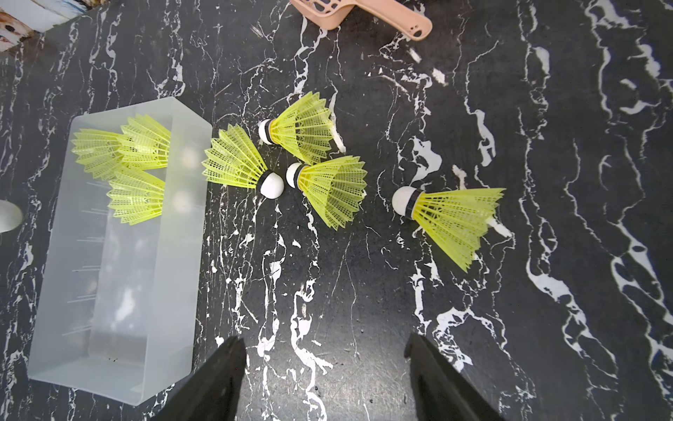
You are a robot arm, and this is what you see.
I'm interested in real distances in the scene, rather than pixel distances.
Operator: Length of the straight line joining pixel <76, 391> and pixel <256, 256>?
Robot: about 31.4 cm
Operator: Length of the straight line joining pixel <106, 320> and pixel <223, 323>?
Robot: about 18.6 cm
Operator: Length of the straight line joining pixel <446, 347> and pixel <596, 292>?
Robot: about 12.0 cm
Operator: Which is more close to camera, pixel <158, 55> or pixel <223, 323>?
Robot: pixel <223, 323>
